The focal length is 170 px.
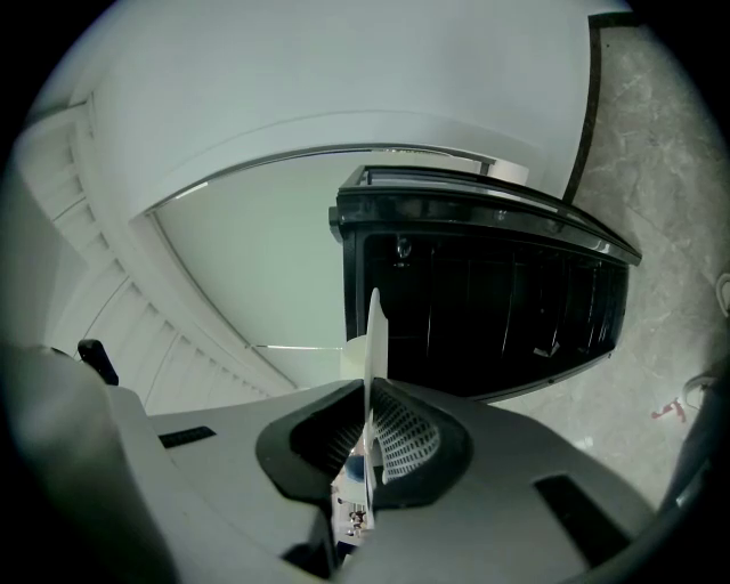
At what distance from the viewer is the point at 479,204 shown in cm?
21.4

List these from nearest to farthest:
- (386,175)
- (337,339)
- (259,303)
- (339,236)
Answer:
(339,236) → (386,175) → (259,303) → (337,339)

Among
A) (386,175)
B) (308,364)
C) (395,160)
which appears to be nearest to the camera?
(386,175)

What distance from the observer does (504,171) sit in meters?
0.626

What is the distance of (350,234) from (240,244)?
1.155 metres

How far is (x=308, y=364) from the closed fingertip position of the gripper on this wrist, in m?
2.599

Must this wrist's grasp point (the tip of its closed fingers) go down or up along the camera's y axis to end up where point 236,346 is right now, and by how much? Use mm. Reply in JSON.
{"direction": "down", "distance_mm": 621}

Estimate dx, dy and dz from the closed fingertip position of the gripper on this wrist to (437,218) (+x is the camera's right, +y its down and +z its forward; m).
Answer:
(0.106, -0.158, 0.120)

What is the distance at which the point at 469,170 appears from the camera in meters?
0.753

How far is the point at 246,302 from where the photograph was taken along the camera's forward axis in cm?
141.5

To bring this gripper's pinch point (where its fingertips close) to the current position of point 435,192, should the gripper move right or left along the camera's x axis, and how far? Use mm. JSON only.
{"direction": "right", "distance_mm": 99}

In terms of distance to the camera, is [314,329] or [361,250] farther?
[314,329]

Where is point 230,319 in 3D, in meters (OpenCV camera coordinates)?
(-1.518, 0.314, 1.595)

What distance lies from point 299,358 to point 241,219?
1.917 m

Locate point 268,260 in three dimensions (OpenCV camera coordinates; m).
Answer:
(-0.714, -0.222, 1.123)

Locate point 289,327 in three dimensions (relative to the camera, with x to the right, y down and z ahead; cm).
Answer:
(-83.3, 38.3, 169.7)

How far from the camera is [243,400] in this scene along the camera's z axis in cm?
197.6

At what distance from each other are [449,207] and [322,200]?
838 mm

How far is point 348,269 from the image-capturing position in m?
0.291

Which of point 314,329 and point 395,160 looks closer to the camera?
point 395,160

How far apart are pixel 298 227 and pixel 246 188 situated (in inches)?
15.02

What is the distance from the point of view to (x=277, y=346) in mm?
1966

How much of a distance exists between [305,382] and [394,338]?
3.134 metres

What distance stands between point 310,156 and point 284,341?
1878 mm

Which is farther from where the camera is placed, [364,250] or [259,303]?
[259,303]

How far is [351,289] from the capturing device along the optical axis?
11.60 inches

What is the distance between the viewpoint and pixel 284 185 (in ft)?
2.588
